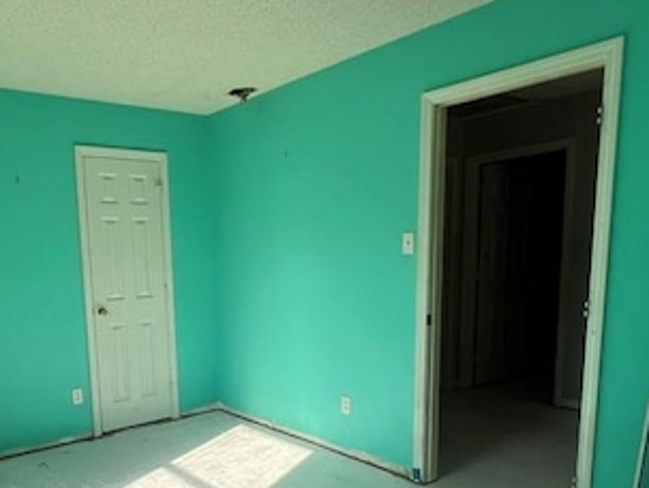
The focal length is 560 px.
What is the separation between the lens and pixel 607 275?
8.07 ft

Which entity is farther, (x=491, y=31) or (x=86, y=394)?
(x=86, y=394)

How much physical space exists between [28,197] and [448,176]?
3.42m

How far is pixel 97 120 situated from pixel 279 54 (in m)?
1.37

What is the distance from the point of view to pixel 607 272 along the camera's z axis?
2.46 meters

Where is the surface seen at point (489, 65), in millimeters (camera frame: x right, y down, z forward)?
(677, -745, 2812)

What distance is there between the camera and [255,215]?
3971 mm

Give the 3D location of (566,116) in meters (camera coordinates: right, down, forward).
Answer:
(1.77, -0.90, 4.94)

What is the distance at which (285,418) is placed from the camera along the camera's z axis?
3799 millimetres

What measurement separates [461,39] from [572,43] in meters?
0.49

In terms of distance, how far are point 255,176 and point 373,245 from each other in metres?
1.14

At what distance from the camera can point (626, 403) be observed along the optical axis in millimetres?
2397

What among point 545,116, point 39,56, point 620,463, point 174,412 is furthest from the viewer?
point 545,116

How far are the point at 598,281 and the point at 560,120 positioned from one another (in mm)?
2796

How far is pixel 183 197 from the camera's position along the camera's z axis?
164 inches

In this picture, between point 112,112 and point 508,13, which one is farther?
point 112,112

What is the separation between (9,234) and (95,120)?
963mm

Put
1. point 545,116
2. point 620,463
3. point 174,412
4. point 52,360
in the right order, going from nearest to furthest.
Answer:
1. point 620,463
2. point 52,360
3. point 174,412
4. point 545,116

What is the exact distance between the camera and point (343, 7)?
2.68 m

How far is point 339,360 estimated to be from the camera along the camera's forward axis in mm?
3434

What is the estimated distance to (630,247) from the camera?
2419mm

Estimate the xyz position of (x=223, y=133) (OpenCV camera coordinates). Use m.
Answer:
(-0.77, -0.78, 4.21)

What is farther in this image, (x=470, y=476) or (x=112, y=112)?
(x=112, y=112)
